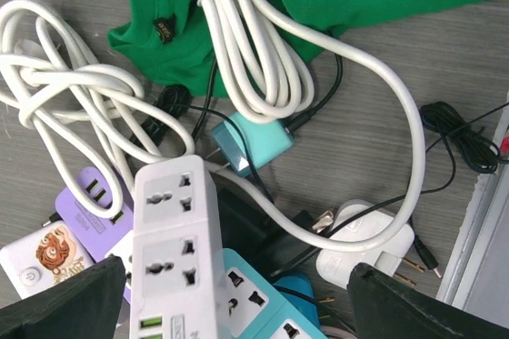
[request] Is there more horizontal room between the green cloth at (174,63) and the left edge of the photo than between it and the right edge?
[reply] no
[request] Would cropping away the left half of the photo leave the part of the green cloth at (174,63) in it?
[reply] no
